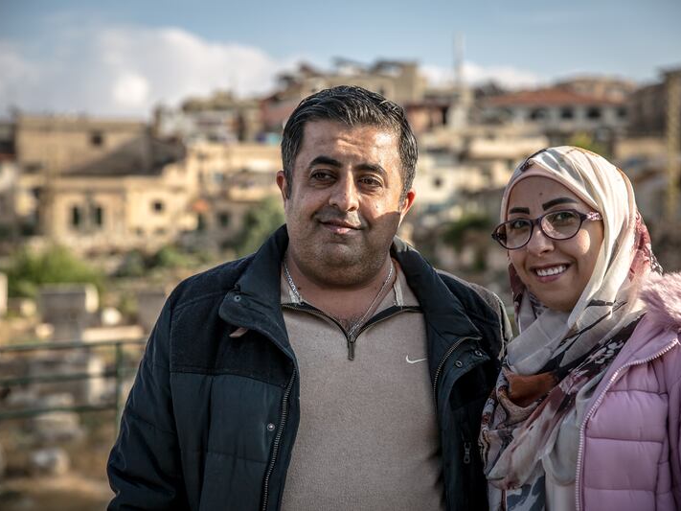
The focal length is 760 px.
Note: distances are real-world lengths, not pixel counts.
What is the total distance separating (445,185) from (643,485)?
38.3 m

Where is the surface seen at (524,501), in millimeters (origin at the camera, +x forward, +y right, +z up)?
(2250, 544, -728)

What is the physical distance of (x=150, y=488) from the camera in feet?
8.28

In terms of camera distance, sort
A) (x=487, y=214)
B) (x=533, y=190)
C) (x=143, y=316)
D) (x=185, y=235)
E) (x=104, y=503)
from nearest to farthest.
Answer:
(x=533, y=190) < (x=104, y=503) < (x=143, y=316) < (x=487, y=214) < (x=185, y=235)

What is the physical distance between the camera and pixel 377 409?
259 centimetres

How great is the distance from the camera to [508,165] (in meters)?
41.7

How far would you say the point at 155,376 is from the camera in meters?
2.59

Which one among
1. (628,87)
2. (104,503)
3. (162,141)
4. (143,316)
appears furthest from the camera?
(628,87)

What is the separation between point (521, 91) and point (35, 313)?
43.2 meters

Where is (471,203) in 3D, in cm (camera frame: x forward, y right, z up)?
(3558, 613, 242)

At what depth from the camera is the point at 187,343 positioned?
2.58 metres

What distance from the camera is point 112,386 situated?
1290 cm

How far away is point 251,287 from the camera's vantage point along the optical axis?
2.64 meters

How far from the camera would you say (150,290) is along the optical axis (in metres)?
17.4

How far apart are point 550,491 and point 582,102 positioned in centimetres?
5285

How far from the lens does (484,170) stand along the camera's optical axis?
41.2m

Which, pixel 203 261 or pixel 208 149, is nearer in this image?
pixel 203 261

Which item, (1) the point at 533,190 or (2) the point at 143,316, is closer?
(1) the point at 533,190

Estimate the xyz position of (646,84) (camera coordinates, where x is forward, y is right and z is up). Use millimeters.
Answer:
(50890, 20525, 11417)

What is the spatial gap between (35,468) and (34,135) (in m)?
42.9

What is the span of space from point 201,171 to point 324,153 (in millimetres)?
40629

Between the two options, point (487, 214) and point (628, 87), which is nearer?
point (487, 214)

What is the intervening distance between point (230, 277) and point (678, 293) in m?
1.50
